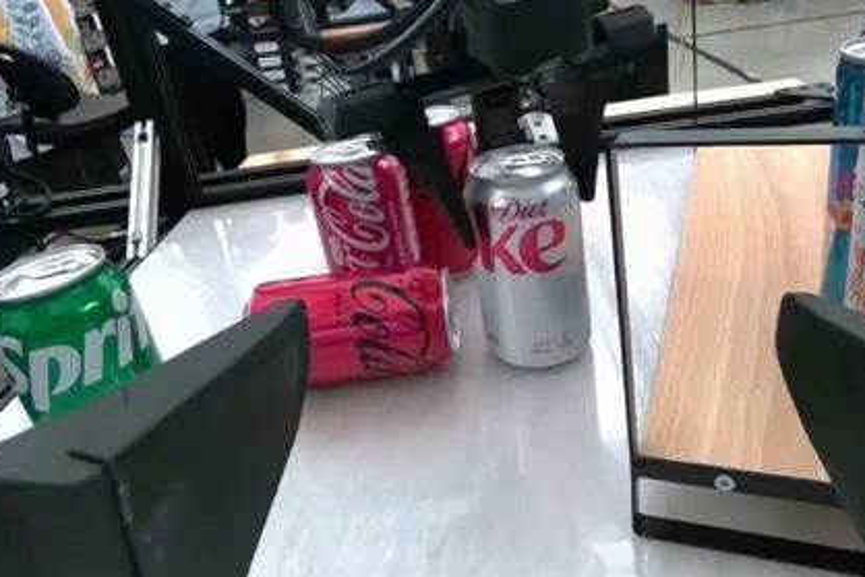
Is the red Coca-Cola can at (354, 174) inside 20 cm of the manipulator's finger tips?
A: No
B: Yes
Answer: A
Align with the shelf board at (723, 420): left or right?
A: right
B: left
Answer: A
Vertically, in the tool's frame, how far is it from the tool tip's line to the shelf board at (723, 420)?
A: 12.0 cm up
B: 12.0 cm down
Answer: B
Let me know if the green can at (65, 325) or the silver can at (520, 193) is nearer to the fingertips.
A: the silver can
B: the green can
Answer: A
In gripper-forward terms, how far away is the shelf board at (723, 420) from the tips?
A: 7.4 cm
B: 14.1 cm
Answer: B
